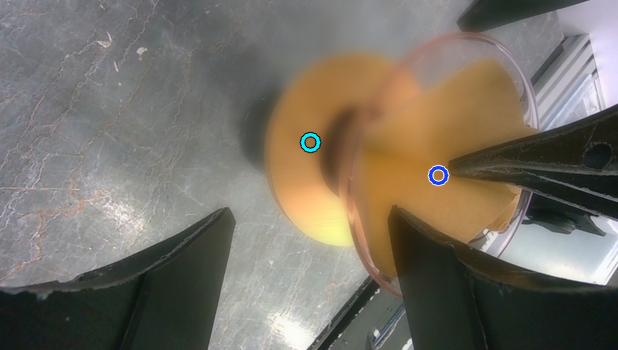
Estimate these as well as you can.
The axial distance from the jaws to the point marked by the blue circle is 25 mm.
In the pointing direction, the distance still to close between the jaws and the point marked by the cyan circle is 47 mm.
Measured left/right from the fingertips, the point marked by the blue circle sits 67 mm right.
